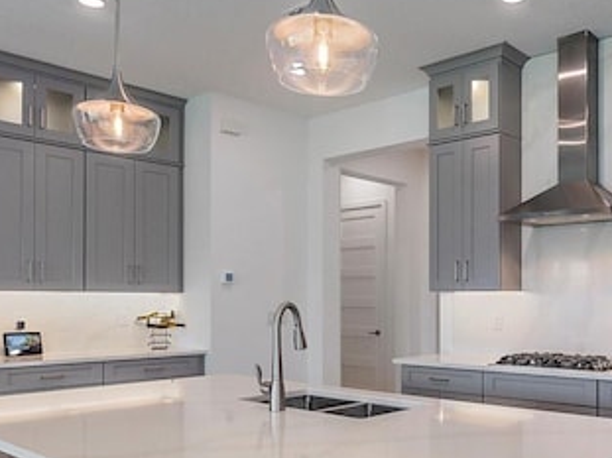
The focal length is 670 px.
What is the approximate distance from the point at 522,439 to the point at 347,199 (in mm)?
5777

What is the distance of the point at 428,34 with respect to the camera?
13.7ft

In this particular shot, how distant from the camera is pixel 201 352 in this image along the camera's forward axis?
5.38 m

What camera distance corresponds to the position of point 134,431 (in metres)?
2.08

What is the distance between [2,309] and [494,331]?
3.50 m

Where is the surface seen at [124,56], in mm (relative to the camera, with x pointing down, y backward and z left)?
(-1126, -4881, 1154)

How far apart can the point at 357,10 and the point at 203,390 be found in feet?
7.47

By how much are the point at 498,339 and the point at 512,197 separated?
1.00 metres

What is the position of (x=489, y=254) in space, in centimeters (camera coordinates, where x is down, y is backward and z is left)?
(16, -429, -120)

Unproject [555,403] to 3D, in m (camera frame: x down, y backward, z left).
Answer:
(0.96, -3.48, -1.38)

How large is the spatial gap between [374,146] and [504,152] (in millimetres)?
1445

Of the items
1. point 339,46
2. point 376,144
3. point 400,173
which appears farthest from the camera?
point 400,173

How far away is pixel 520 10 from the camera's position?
3777 millimetres

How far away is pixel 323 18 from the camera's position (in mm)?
2133

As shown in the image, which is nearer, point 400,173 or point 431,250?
point 431,250

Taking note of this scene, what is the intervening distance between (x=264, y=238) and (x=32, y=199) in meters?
1.69

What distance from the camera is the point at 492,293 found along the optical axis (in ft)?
15.1

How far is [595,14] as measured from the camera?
376 cm

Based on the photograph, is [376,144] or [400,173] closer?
[376,144]

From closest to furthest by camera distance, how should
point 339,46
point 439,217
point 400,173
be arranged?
point 339,46 < point 439,217 < point 400,173

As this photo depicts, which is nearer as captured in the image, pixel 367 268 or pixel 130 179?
pixel 130 179

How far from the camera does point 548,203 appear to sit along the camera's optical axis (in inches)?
152

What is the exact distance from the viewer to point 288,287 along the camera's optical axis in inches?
231
